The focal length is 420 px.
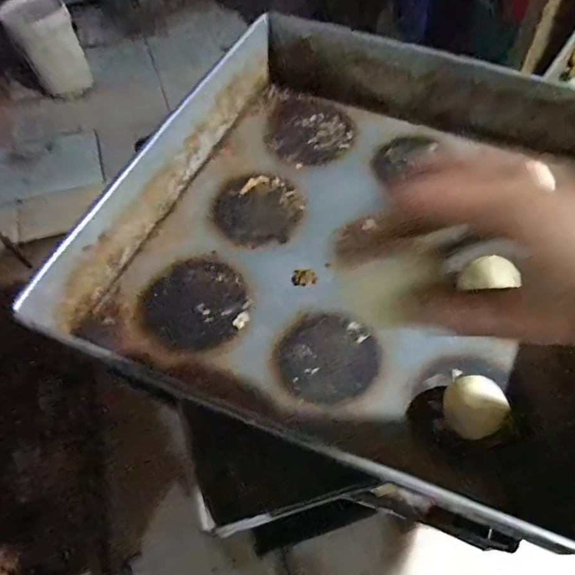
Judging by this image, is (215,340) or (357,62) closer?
(215,340)

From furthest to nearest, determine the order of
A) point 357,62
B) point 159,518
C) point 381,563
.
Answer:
point 357,62 → point 159,518 → point 381,563

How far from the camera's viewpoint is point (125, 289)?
1.258ft

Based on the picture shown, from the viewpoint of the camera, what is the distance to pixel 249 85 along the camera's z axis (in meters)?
0.506

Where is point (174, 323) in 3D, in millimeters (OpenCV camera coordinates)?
(-91, 34, 359)

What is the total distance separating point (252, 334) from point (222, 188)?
0.167 m

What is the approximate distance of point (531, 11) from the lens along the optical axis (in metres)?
1.658

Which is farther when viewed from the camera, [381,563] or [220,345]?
[381,563]

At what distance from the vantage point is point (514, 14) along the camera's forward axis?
1.862 m

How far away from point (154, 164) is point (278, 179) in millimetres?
115

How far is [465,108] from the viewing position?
18.62 inches

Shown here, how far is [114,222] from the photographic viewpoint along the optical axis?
377 mm

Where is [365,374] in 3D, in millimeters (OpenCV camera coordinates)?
(62, 70, 317)

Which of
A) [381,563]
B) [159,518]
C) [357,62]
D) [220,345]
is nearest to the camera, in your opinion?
[220,345]

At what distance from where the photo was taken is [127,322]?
36.1 cm

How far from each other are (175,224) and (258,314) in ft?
0.412

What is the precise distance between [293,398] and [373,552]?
24.0 cm

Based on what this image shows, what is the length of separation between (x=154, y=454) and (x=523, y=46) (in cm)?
204.5

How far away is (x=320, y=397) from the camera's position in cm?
31.3

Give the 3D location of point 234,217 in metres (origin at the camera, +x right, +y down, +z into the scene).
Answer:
(-0.047, -0.061, 0.421)

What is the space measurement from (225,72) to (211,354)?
29.1 centimetres

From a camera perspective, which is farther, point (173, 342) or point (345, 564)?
point (345, 564)

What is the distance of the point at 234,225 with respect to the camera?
41.5 cm
